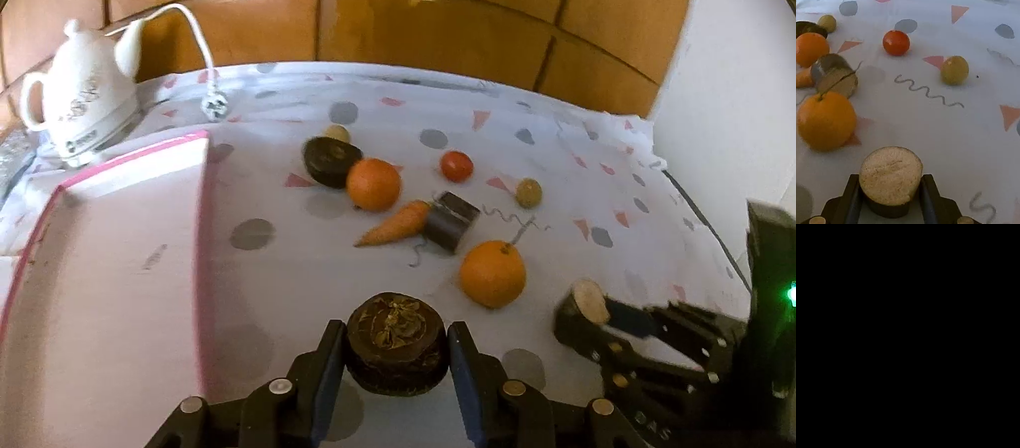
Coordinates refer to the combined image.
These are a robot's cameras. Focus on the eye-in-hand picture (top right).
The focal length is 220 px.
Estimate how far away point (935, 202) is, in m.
0.092
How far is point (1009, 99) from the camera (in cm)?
18.0
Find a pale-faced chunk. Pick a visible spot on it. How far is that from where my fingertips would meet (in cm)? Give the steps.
Where the fingertips would meet: pixel (892, 181), depth: about 12.9 cm
Pale-faced chunk: pixel (891, 181), depth: about 10.6 cm
Ahead = object depth - fingertip depth = 10.6 - 12.9 = -2.3 cm
Right of the fingertips: about -0.1 cm
Down from the fingertips: about -0.6 cm
Distance = sqrt(ahead^2 + right^2 + down^2) = sqrt((-2.3)^2 + (-0.1)^2 + (-0.6)^2) = 2.4 cm
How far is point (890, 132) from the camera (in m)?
0.159
